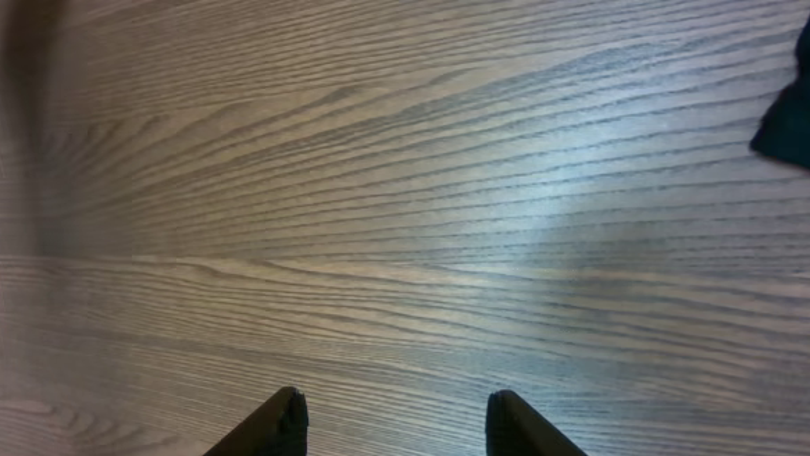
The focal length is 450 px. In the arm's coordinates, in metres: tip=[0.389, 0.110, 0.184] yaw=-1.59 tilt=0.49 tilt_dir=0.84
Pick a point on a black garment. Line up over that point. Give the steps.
Black garment: at (798, 138)
Where the gripper would land: (515, 272)
Offset right in the image ≈ 0.128 m
Offset up in the image ≈ 0.073 m
Image right, in the arm's axes = (cos(yaw), sin(yaw)) = (cos(-1.59), sin(-1.59)) = (-0.019, -1.000)
Image up, in the arm's axes = (-sin(yaw), cos(yaw)) = (1.000, -0.019)
Move = offset right * image right + offset up * image up = 0.128 * (-0.019, -1.000) + 0.073 * (1.000, -0.019) = (0.071, -0.129) m
New position = tip + move = (0.389, 0.110) + (0.071, -0.129) = (0.460, -0.019) m
Length of the move = sqrt(0.071^2 + (-0.129)^2) = 0.147 m
Lined up before the move (within 0.02 m)? 0.147 >= 0.02, so no
